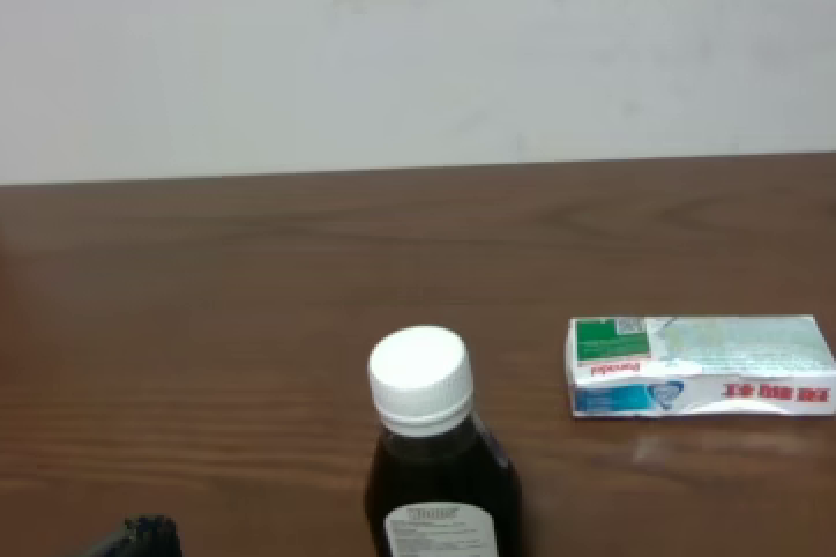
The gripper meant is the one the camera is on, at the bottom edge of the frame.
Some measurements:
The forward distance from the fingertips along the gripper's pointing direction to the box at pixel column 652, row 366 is 21.4 cm.
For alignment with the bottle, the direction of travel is left.
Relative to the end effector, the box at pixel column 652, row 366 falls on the right.
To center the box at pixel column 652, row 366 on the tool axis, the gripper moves 5.8 cm right and 10.9 cm down.
